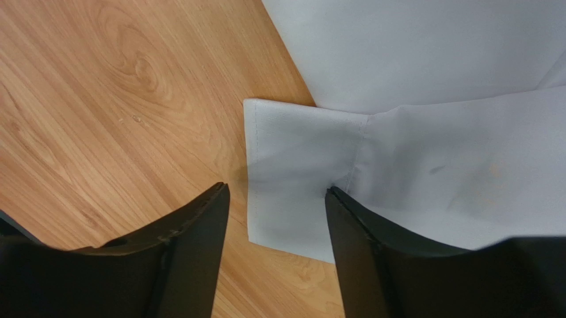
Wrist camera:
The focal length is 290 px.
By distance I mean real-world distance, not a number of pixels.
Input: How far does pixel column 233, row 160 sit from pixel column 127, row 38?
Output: 75mm
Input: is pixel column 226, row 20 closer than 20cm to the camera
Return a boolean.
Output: true
